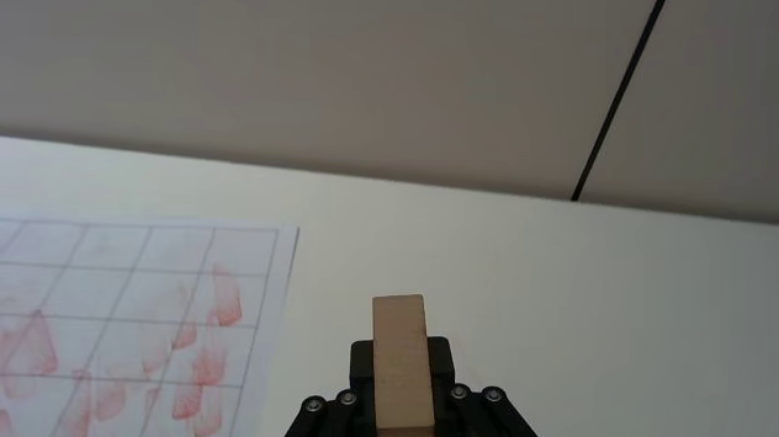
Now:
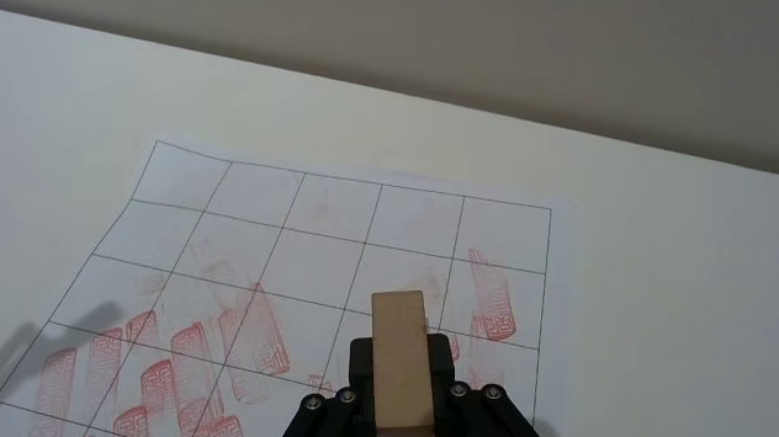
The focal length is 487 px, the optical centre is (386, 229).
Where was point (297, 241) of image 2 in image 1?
[75, 275]
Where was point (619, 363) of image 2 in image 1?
[315, 329]
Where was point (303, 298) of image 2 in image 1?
[76, 316]
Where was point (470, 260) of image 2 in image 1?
[213, 273]
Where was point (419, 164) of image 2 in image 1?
[182, 209]
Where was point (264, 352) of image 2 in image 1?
[37, 360]
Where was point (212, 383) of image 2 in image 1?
out of view
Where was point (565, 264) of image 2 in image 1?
[284, 267]
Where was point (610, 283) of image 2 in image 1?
[315, 276]
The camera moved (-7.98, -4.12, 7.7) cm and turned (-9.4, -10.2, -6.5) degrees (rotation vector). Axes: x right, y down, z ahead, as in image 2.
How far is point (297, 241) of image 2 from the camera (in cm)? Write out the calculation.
Same point in image 1: (75, 275)
Lens distortion: small
Without the rotation = (75, 275) rotated by (9.4, 10.2, 6.5) degrees = (186, 166)
Disparity in x = 186 - 297 = -111 px
Pixels from centre = 186 - 386 = -200 px
Depth = (focal length * move right - pixels from centre * move ahead) / disparity = (487 * (-7.98) - (-200) * 7.7) / (-111) = (-3886.26 - (-1540)) / (-111) = -2346.26 / (-111) = 21.1 cm
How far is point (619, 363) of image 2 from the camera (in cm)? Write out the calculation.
Same point in image 1: (315, 329)
Lens distortion: small
Without the rotation = (315, 329) rotated by (9.4, 10.2, 6.5) degrees = (397, 244)
Disparity in x = 397 - 619 = -222 px
Pixels from centre = 397 - 386 = 11 px
Depth = (focal length * move right - pixels from centre * move ahead) / disparity = (487 * (-7.98) - 11 * 7.7) / (-222) = (-3886.26 - 84.7) / (-222) = -3970.96 / (-222) = 17.9 cm
